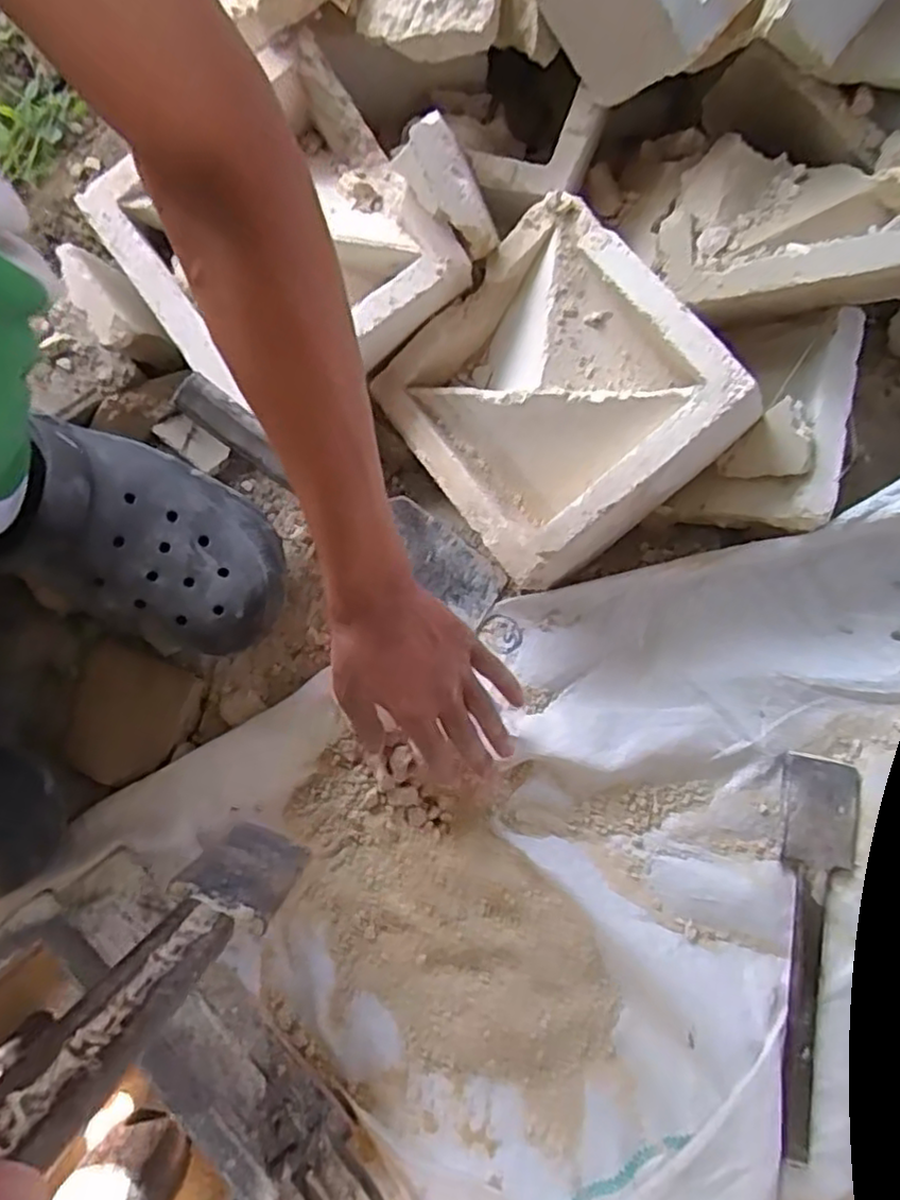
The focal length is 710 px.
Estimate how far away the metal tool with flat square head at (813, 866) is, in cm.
52.0
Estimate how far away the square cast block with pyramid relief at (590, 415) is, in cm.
50.5
